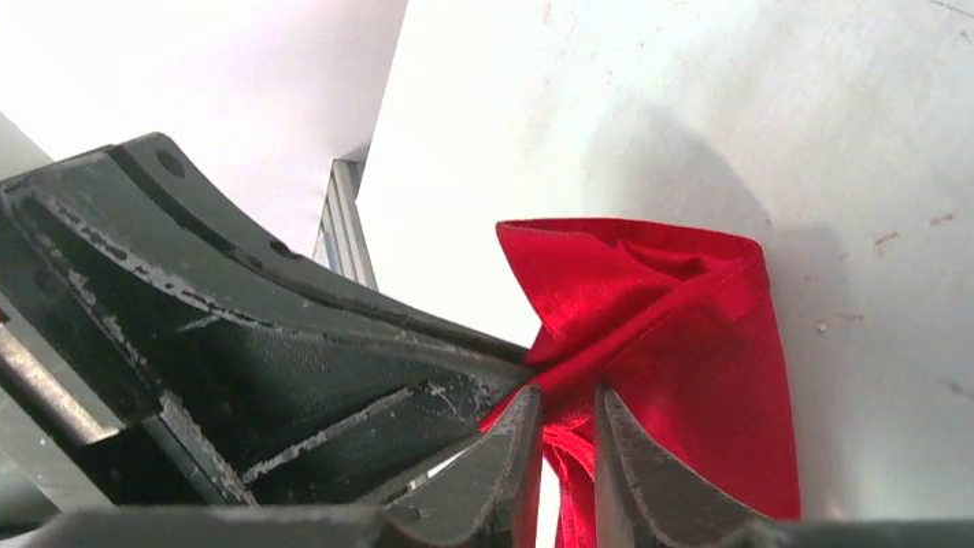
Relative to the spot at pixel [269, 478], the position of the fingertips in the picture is higher.
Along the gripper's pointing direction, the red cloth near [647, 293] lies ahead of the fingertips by 15 millimetres.
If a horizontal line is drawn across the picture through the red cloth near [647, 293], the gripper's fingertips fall below it.
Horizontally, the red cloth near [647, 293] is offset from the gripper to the right.
